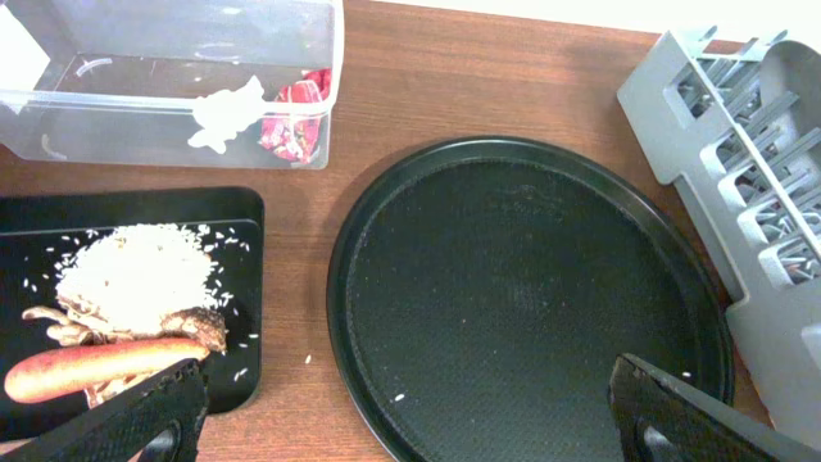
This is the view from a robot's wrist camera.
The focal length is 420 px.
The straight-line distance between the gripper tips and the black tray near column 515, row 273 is 12.6 inches.
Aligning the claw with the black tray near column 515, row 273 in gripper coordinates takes 3.9 inches to the right and 5.5 inches down.
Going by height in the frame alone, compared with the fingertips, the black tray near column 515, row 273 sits higher.
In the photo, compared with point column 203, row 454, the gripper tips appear higher.
